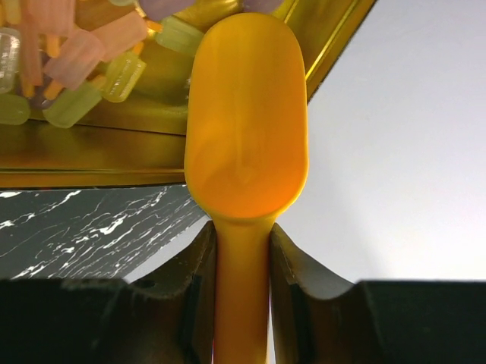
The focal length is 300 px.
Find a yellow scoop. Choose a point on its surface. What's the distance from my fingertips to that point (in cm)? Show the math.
Where the fingertips would meet: pixel (242, 224), depth ≈ 14.9 cm
Yellow scoop: pixel (247, 166), depth ≈ 11.2 cm
Ahead = object depth − fingertip depth = 11.2 − 14.9 = -3.7 cm
Right of the fingertips ≈ 0.2 cm
Down from the fingertips ≈ -2.6 cm
Distance = √(ahead² + right² + down²) = √((-3.7)² + 0.2² + (-2.6)²) = 4.5 cm
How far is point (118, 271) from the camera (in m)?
0.576
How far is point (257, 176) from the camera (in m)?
0.111
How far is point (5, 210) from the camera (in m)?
0.244
